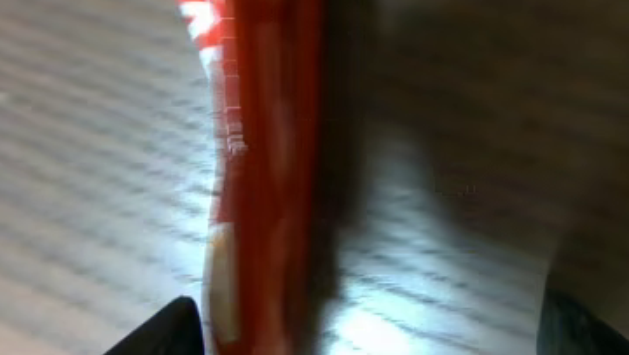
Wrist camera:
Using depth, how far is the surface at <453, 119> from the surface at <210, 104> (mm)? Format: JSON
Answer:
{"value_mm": 42}
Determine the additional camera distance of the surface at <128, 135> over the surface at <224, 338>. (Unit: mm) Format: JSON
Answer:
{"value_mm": 23}
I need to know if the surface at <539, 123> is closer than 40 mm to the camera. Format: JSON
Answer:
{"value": false}
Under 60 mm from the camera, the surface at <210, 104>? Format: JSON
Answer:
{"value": false}
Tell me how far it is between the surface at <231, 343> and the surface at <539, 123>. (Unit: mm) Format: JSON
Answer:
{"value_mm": 57}
